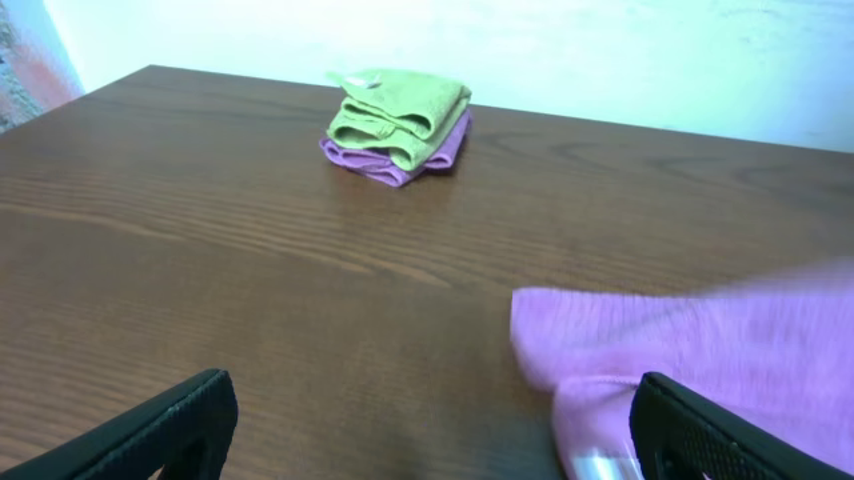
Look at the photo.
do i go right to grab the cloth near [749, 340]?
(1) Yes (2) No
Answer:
1
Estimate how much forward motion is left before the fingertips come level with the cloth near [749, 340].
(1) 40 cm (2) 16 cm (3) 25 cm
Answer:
2
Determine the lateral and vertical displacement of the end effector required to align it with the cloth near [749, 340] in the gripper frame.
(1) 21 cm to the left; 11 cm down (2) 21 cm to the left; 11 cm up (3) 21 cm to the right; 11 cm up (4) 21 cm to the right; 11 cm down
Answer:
4
